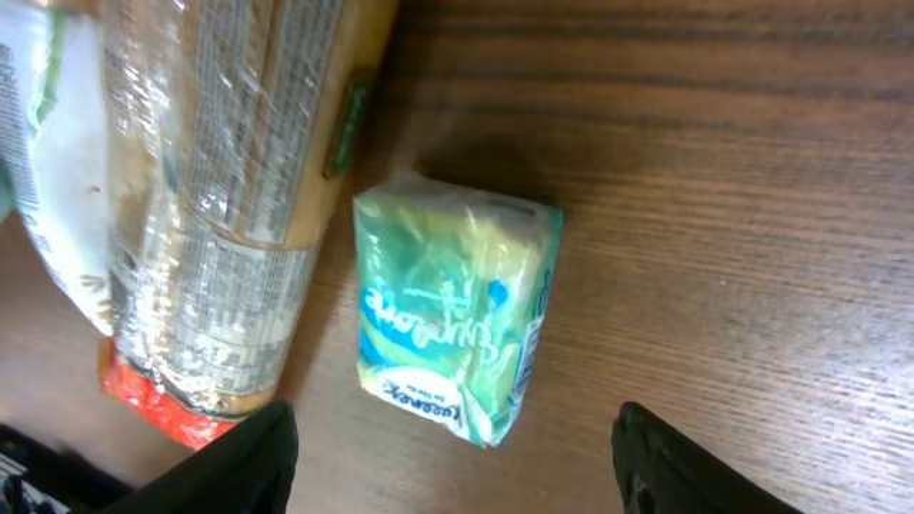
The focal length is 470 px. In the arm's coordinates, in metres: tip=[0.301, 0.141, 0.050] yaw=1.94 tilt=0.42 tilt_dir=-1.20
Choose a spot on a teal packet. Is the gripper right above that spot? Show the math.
Teal packet: at (454, 243)
Going straight down, the gripper lands at: (505, 337)
Error right in the picture ≈ -0.015 m
Error up in the picture ≈ 0.025 m
Picture right, in the arm's axes = (cos(yaw), sin(yaw)) = (cos(1.94), sin(1.94)) = (-0.361, 0.933)
Picture up, in the arm's axes = (-sin(yaw), cos(yaw)) = (-0.933, -0.361)
Move = error right × picture right + error up × picture up = -0.015 × (-0.361, 0.933) + 0.025 × (-0.933, -0.361) = (-0.018, -0.023) m
Target = tip + move = (0.301, 0.141) + (-0.018, -0.023) = (0.283, 0.118) m
Length of the move = √((-0.018)² + (-0.023)²) = 0.029 m
Lined up (within 0.02 m)? 0.029 ≥ 0.02, so no
